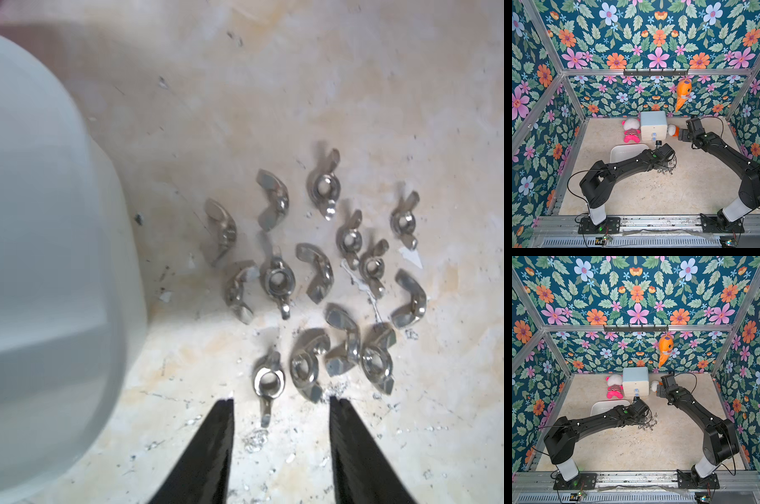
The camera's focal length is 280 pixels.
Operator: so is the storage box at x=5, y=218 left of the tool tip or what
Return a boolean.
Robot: true
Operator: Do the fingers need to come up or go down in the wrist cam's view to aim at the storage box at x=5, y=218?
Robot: up
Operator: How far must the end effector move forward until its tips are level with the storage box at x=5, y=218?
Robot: 3 in
